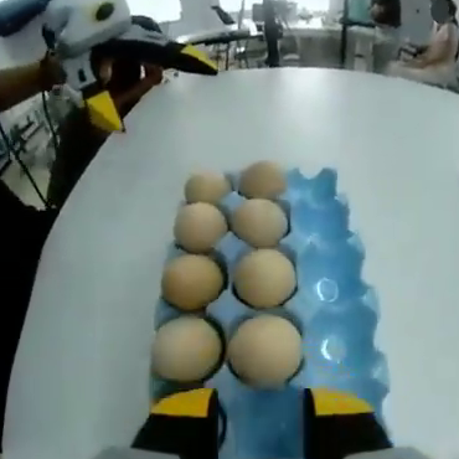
**Is the blue egg tray at [334, 308] neither right of the centre nor in the exact middle of the photo?**
No

**If the blue egg tray at [334, 308] had to be moved to sit on the centre marker, should it go left or right?**
Left

